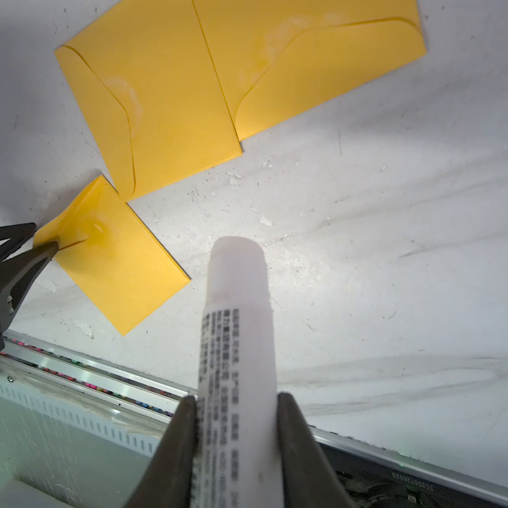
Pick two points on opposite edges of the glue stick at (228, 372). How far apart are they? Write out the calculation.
Real span ≈ 2.3 cm
Opposite edges: (198, 372), (275, 372)
Span in pixels = 275 - 198 = 77 px
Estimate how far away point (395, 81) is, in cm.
15.9
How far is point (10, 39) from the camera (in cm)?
21.4
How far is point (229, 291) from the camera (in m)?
0.094
